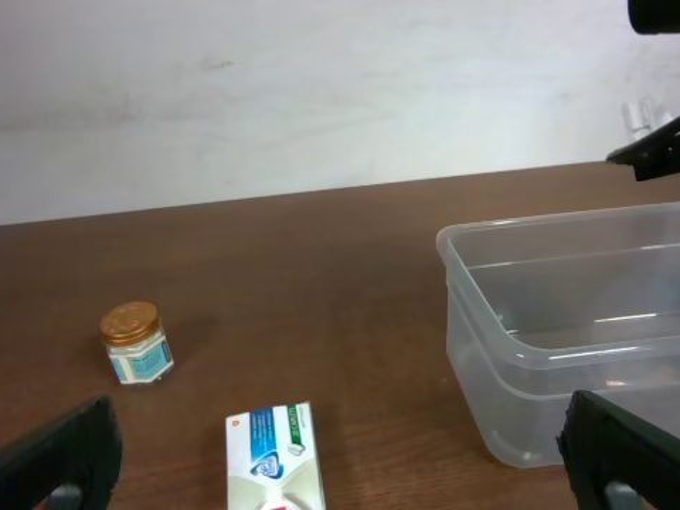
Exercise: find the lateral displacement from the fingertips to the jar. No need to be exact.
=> 6 inches left.
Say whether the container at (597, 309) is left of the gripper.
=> Nope.
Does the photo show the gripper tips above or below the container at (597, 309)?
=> Below.
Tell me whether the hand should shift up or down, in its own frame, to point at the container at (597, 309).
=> Down.
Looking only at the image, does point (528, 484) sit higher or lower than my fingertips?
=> Lower.
